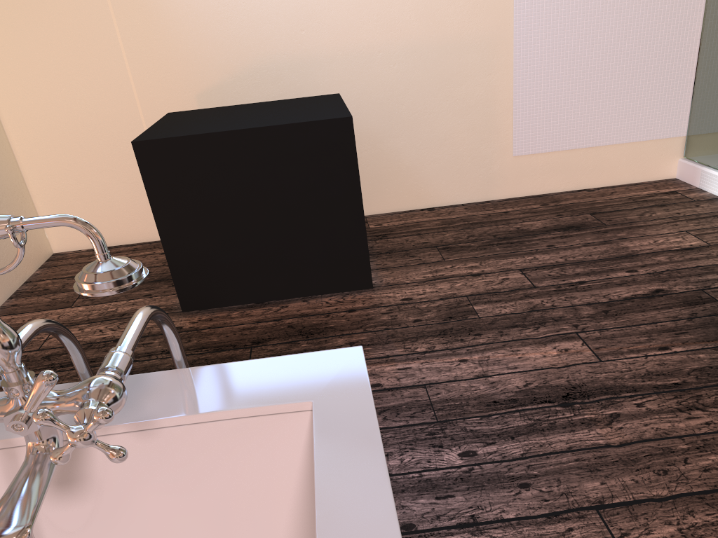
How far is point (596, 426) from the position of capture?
1808 mm

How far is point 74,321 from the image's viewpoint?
9.25 ft

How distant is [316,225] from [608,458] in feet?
4.90

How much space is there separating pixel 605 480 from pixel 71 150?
320 cm

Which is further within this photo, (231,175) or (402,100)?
(402,100)

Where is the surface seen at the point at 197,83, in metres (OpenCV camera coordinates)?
(-0.88, -1.15, 3.40)

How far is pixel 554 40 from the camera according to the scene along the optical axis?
11.4ft

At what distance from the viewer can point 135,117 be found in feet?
11.3

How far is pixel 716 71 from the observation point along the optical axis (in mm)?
3420

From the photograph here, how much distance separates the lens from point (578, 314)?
95.1 inches

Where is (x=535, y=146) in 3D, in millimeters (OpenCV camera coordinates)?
(1056, -886, 3722)

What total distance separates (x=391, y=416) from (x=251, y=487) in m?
1.05

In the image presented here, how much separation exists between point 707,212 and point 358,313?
2033 millimetres

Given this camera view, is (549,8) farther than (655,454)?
Yes

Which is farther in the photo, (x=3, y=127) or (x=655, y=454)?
(x=3, y=127)

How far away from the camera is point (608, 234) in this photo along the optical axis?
3.14 metres

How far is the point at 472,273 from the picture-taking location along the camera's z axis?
113 inches

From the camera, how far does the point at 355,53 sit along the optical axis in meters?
3.41

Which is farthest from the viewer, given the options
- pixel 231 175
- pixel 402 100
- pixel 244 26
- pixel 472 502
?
pixel 402 100

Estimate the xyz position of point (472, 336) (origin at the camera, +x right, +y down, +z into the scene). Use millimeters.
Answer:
(430, 161, 2342)

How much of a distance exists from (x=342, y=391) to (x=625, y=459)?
1.11 meters

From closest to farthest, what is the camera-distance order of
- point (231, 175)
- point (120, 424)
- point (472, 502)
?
point (120, 424)
point (472, 502)
point (231, 175)

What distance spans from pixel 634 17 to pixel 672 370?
235 cm
